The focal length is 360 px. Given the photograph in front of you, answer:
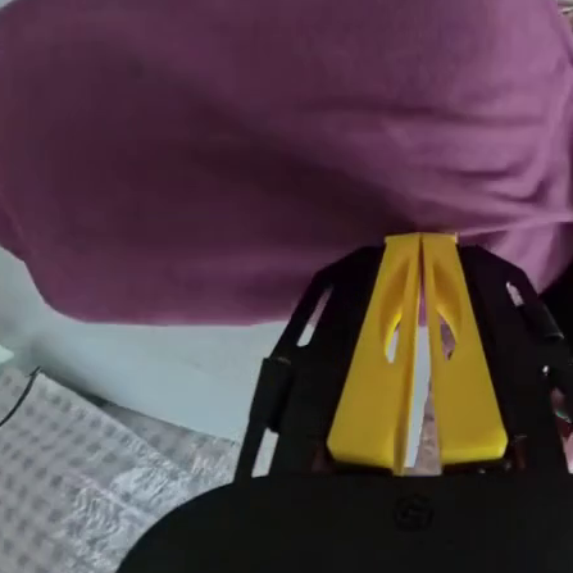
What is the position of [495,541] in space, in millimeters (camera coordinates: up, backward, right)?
(-39, -39, 26)

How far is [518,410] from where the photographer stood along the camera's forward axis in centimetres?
5.7

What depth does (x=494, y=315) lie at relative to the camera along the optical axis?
2.96 inches

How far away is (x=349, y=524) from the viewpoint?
0.160 feet

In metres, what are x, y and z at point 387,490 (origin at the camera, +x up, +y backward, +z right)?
(-0.032, -0.051, 0.013)

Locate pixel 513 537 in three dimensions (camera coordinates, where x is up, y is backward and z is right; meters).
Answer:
(-0.039, -0.038, 0.028)

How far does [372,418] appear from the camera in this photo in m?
0.07

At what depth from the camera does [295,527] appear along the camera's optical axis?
51 millimetres

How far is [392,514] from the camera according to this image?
0.05 metres

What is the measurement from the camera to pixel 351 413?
7.0 centimetres

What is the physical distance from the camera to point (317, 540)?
48 millimetres

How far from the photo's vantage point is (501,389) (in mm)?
62
